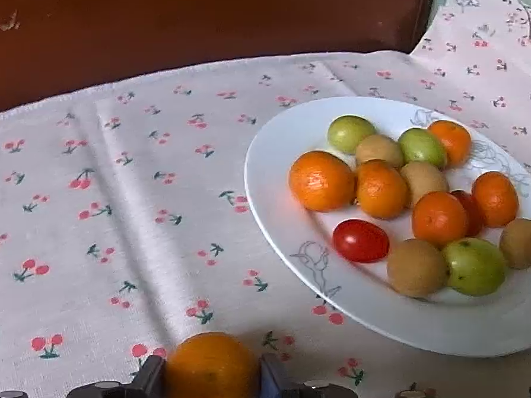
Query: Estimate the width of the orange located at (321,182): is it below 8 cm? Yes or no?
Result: yes
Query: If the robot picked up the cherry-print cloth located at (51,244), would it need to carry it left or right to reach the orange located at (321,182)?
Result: right
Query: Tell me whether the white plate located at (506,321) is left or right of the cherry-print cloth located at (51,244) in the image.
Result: right
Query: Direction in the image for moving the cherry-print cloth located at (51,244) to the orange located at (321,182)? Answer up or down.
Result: up
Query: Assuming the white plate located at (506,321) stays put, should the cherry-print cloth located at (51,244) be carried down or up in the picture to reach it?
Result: down
